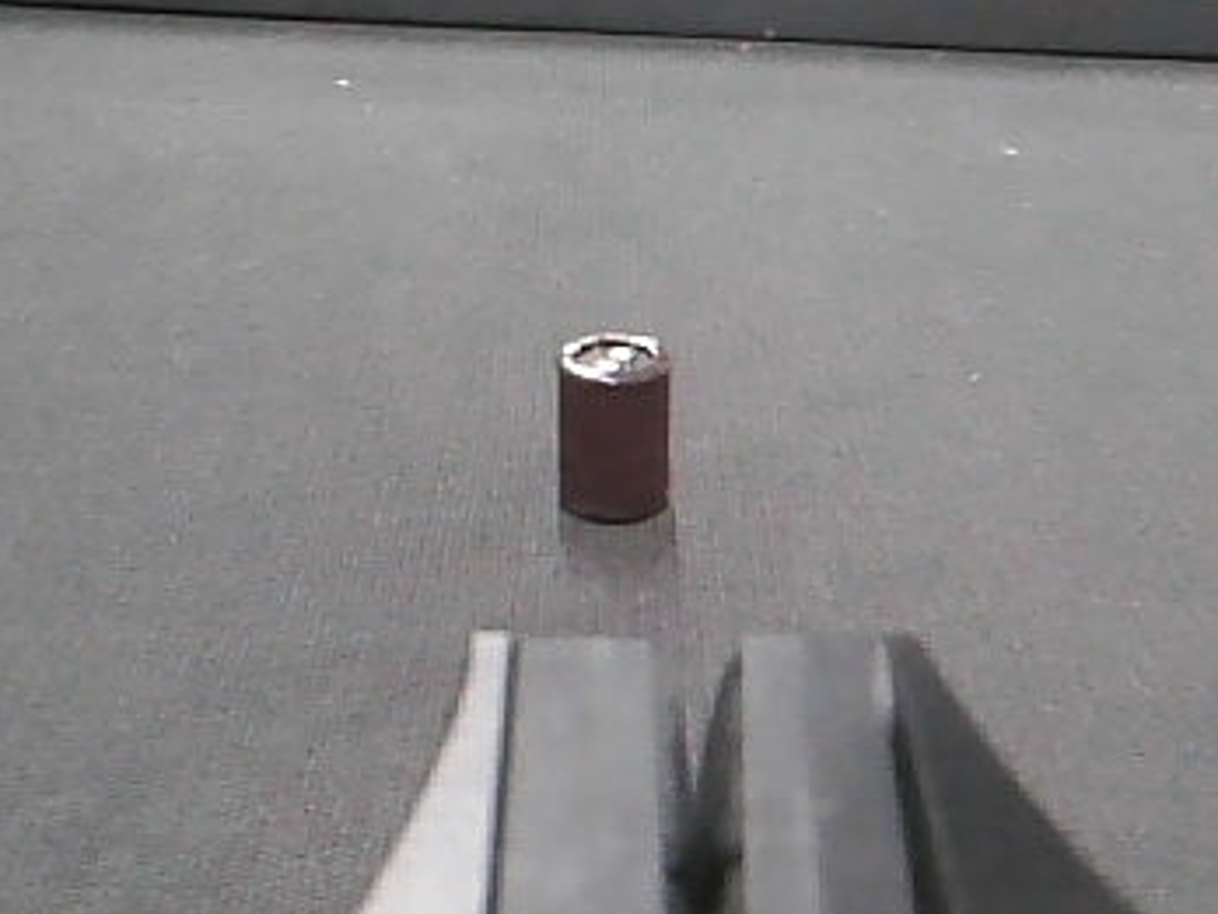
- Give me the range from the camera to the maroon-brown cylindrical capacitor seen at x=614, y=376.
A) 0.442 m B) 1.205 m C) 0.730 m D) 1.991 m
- A) 0.442 m
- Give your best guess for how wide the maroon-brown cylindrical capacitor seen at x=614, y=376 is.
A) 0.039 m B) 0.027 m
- B) 0.027 m
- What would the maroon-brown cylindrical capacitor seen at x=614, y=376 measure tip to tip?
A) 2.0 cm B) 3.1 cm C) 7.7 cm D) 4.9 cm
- D) 4.9 cm
